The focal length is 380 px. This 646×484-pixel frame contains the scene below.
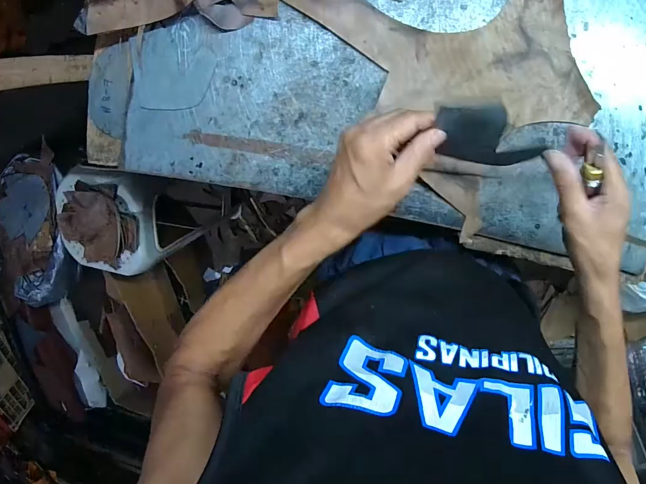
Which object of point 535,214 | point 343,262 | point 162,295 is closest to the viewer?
point 535,214

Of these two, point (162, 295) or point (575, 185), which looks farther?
point (162, 295)

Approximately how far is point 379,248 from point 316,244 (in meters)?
0.21

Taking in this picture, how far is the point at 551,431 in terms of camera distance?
205 mm

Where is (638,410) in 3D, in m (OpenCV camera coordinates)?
(1.430, 0.783, 1.129)

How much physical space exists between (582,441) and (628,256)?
1.113 ft

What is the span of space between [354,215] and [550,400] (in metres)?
0.22

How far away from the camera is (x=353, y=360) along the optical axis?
11.29 inches

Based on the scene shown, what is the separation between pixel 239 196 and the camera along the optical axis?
136.4 cm

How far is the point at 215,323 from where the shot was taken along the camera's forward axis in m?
0.33

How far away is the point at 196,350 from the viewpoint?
0.34 metres

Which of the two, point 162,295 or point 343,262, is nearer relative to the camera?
point 343,262

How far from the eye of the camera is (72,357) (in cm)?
130.1

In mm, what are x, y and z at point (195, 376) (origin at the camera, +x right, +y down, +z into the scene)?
(-123, 124, 322)

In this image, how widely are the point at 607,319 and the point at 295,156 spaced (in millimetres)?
378

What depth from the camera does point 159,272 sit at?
1.26m

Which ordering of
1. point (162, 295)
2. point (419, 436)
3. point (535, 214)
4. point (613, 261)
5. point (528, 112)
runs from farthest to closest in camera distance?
1. point (162, 295)
2. point (535, 214)
3. point (528, 112)
4. point (613, 261)
5. point (419, 436)

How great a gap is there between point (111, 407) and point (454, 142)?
176.5 cm

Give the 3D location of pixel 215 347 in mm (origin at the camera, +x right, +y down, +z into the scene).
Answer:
(-103, 98, 334)

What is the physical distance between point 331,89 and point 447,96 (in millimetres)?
132

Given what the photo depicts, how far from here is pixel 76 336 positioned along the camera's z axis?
1.29 m

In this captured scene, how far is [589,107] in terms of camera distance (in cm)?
35.1
